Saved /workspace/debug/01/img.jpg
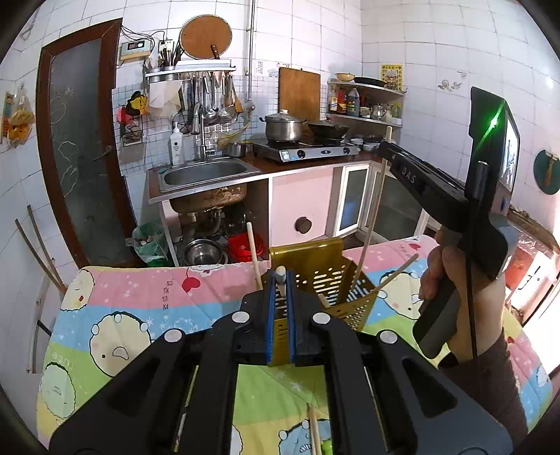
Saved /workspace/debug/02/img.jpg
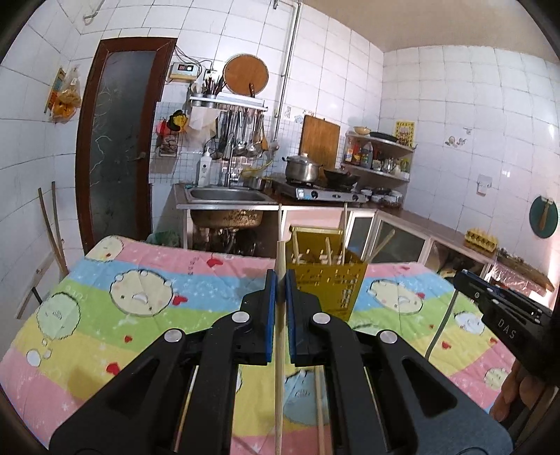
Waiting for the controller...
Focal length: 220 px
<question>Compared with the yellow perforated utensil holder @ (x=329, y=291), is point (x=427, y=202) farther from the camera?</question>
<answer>yes</answer>
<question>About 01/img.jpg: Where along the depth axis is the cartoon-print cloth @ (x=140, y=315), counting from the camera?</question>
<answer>12.6 inches</answer>
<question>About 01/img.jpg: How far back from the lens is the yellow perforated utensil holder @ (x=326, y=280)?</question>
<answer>12.4 inches</answer>
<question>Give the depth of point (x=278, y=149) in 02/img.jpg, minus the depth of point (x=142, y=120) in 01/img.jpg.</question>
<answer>26.9 inches</answer>
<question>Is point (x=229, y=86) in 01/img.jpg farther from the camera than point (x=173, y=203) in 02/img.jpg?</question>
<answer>no</answer>
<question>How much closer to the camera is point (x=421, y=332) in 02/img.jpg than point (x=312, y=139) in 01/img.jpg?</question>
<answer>45.9 inches</answer>
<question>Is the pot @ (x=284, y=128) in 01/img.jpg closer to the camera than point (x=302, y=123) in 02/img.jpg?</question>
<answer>yes</answer>
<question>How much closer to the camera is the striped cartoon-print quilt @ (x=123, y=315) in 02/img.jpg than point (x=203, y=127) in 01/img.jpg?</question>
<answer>36.6 inches</answer>
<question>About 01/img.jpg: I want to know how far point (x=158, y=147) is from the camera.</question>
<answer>46.7 inches</answer>
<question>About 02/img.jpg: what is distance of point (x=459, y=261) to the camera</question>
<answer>51.5 inches</answer>
